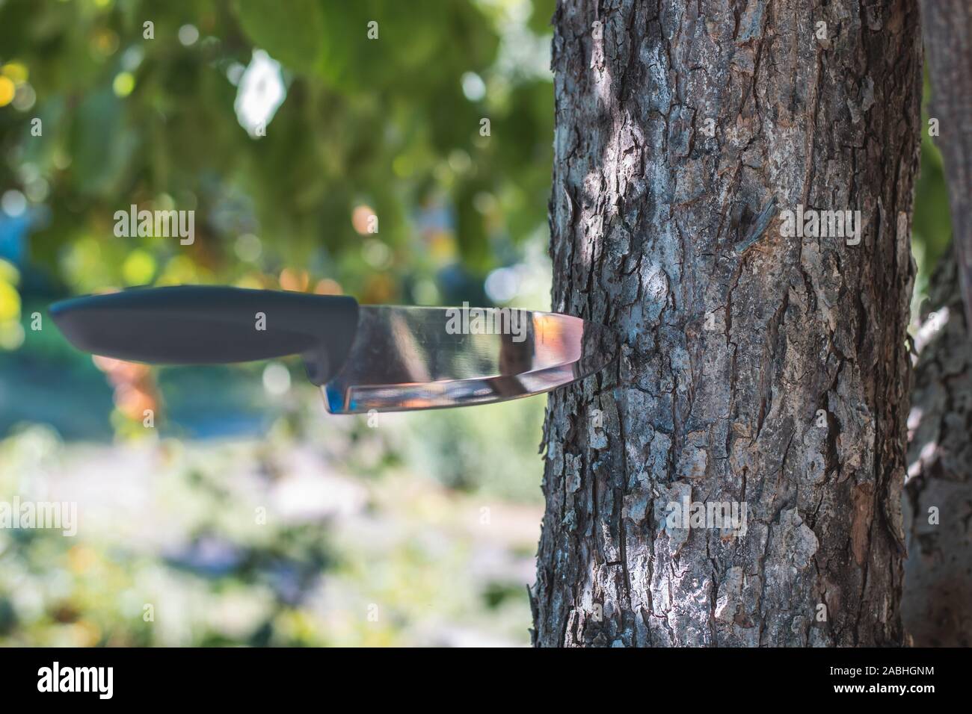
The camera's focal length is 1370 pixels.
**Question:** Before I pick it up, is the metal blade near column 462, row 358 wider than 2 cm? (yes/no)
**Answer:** yes

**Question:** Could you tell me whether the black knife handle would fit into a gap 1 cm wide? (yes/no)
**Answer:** no

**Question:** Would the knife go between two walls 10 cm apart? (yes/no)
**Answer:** yes

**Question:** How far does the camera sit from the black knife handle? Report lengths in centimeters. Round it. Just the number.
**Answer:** 53

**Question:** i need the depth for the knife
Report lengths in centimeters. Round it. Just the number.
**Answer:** 55

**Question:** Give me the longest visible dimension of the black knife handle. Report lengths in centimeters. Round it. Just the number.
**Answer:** 12

